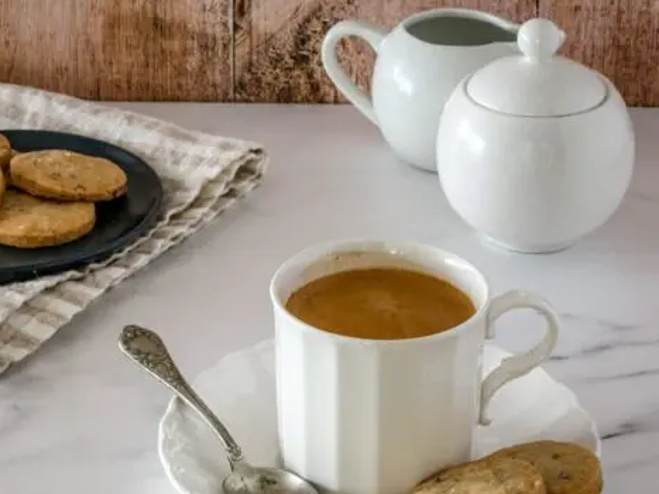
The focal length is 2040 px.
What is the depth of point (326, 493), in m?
0.73
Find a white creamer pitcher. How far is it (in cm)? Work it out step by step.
Location: (418, 71)
Edge pixels: (360, 110), (503, 19)
Apparent span = √((503 − 360)² + (110 − 19)²) = 169 px
Real span ≈ 8.1 cm
Distance from the camera = focal length × real span ÷ apparent span = 2040 × 8.1 ÷ 169 = 97.8 cm
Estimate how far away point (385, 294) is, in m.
0.75
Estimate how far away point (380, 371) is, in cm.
70.7
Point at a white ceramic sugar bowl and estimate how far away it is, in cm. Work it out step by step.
Location: (535, 146)
Edge pixels: (529, 250), (543, 19)
Apparent span = √((543 − 529)² + (250 − 19)²) = 231 px
Real span ≈ 10.0 cm
Distance from the camera = focal length × real span ÷ apparent span = 2040 × 10.0 ÷ 231 = 88.3 cm
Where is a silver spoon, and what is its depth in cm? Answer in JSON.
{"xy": [243, 474], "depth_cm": 73.6}
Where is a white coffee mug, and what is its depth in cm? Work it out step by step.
Location: (388, 383)
Edge pixels: (298, 473), (484, 278)
Apparent span = √((484 − 298)² + (473 − 278)²) = 269 px
Real span ≈ 9.6 cm
Distance from the camera = focal length × real span ÷ apparent span = 2040 × 9.6 ÷ 269 = 72.8 cm
